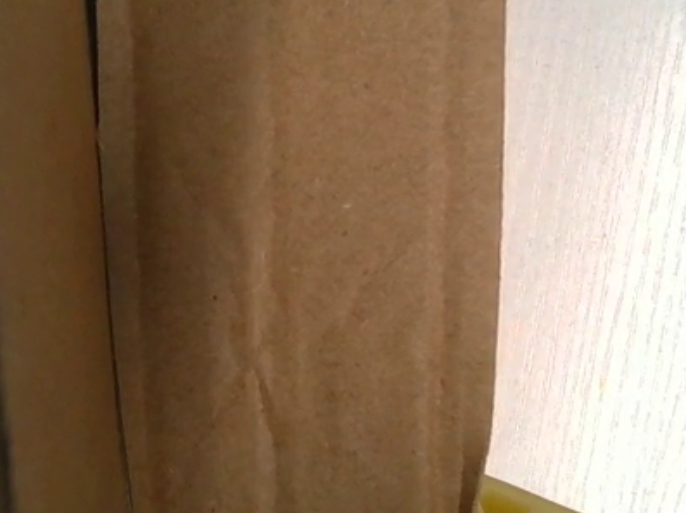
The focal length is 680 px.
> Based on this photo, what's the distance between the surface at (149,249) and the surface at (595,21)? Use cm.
13.2 centimetres
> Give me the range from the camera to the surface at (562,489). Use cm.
17.4 centimetres
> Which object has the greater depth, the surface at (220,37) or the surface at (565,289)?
the surface at (565,289)
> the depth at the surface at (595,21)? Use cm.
16.0 centimetres
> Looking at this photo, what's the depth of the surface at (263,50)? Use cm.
6.8 centimetres
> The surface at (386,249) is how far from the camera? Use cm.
7.3 centimetres
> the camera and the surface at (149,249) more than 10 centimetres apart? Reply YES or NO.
NO
